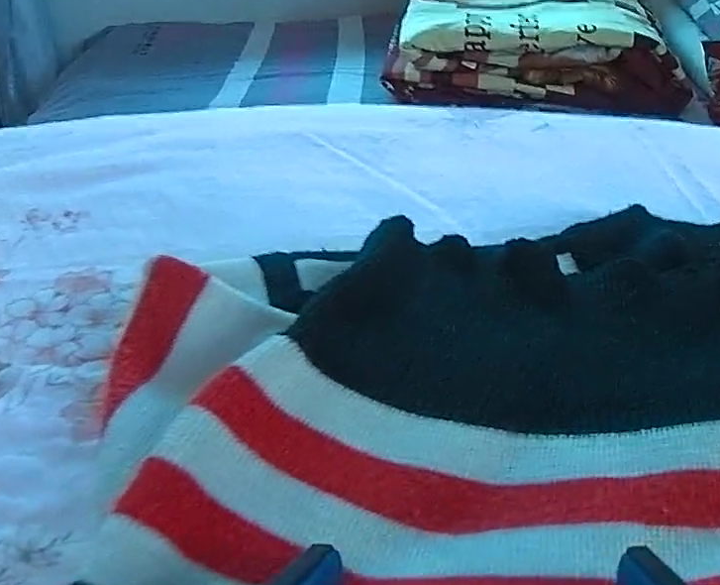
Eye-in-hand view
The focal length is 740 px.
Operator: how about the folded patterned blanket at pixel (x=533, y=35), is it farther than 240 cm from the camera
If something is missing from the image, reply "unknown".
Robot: no
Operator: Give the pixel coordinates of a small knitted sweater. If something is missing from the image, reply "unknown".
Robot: (x=602, y=451)
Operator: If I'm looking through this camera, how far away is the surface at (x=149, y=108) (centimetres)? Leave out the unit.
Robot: 128.5
